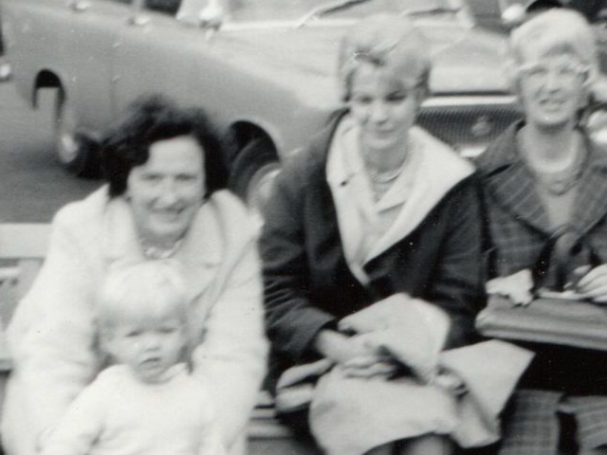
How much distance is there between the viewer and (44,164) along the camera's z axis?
505 inches

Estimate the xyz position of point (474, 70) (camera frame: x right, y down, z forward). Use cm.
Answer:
(81, -74, 940)

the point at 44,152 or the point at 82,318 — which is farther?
the point at 44,152

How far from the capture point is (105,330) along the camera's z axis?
4181mm

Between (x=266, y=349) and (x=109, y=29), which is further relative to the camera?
(x=109, y=29)

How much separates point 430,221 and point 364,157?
22 cm

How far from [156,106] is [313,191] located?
587 mm

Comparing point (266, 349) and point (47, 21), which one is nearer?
point (266, 349)

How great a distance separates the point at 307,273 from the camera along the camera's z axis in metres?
4.96

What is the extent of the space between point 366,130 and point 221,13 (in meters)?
5.46

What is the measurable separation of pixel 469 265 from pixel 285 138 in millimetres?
4296

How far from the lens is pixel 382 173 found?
4.88m

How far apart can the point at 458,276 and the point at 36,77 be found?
26.4ft

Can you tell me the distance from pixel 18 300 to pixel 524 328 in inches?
63.2

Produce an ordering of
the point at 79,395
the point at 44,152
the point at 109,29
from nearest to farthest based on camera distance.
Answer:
the point at 79,395 < the point at 109,29 < the point at 44,152

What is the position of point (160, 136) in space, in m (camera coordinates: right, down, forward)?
(-0.32, -0.21, 4.45)

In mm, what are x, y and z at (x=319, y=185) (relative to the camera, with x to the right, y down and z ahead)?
(38, -105, 4891)

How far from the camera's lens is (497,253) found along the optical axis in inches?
198

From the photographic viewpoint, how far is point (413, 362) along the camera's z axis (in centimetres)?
473

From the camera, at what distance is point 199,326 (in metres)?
4.65

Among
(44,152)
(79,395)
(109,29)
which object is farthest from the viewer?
(44,152)

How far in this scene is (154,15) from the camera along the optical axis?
10799 millimetres

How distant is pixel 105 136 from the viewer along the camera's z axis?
183 inches
